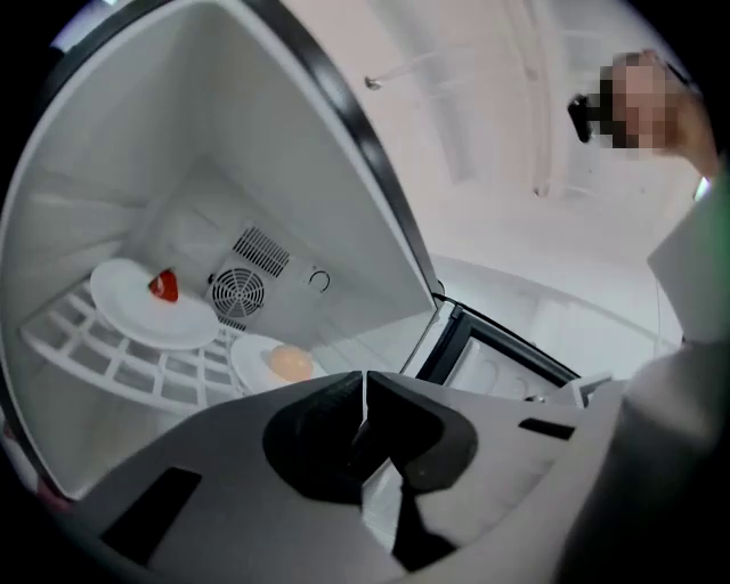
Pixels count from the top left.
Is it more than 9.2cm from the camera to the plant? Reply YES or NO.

not found

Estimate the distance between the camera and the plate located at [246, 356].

17.9cm

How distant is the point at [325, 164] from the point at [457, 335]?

24.2cm

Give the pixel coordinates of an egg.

[290, 363]

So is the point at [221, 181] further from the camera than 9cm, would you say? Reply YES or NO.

YES

